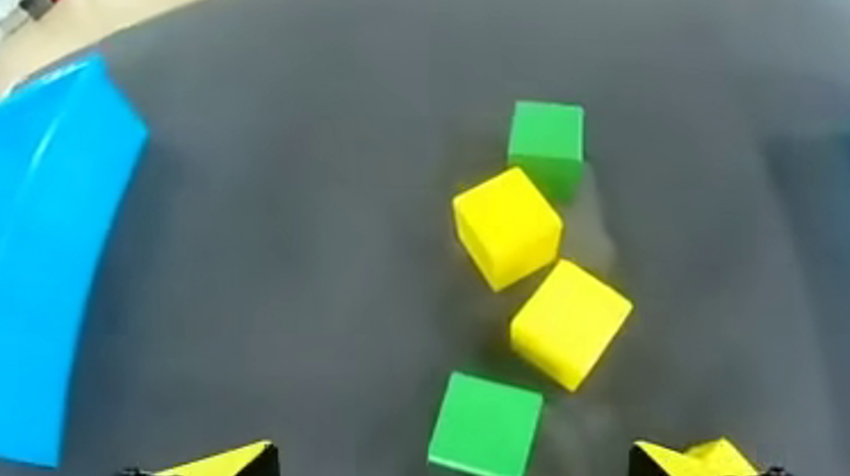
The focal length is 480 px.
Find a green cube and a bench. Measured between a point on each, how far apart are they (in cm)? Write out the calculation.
Green cube: at (484, 427), depth: about 13.6 cm
Bench: at (231, 51), depth: about 27.8 cm
Difference across the image: about 26.8 cm
Depth difference = 27.8 - 13.6 = 14.2 cm
Straight-line distance = sqrt(difference across the image^2 + depth difference^2) = sqrt(26.8^2 + 14.2^2) = 30.3 cm
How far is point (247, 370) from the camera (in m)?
0.184
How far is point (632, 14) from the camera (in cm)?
25.5
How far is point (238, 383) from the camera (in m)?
0.182
